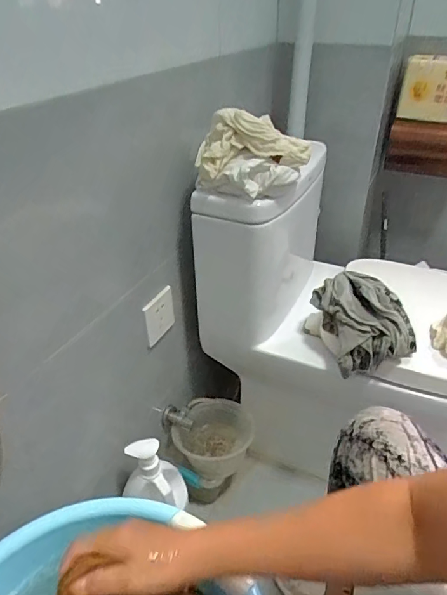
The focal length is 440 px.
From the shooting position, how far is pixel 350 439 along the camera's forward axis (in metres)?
0.575

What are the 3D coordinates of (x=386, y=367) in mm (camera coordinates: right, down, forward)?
(281, 121, 750)

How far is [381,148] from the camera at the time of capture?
114.6 cm

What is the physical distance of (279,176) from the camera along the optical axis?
681 millimetres

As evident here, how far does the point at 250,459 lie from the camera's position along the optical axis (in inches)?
43.23

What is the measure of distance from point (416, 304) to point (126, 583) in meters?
0.803

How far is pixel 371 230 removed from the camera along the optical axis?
1238mm

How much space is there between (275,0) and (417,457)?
0.853 metres

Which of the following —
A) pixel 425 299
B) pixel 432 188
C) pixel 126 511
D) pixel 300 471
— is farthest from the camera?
pixel 432 188

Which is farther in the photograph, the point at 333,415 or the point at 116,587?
the point at 333,415

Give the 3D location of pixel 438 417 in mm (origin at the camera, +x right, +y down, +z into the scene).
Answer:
(393, 220, 796)

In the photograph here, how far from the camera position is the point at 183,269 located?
83.1 cm

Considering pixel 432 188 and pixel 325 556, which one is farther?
pixel 432 188

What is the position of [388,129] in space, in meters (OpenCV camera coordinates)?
(0.408, -0.415, 1.072)

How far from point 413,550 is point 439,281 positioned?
726 mm

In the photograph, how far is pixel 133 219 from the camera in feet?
2.515

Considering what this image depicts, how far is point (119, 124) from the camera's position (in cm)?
67.6

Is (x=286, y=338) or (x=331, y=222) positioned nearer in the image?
(x=286, y=338)

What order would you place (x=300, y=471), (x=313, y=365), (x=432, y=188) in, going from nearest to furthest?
(x=313, y=365) < (x=300, y=471) < (x=432, y=188)

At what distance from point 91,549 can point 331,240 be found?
0.979m

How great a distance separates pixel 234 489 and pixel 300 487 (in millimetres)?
153

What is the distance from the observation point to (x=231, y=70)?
3.198 feet

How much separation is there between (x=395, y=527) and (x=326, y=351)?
500 mm
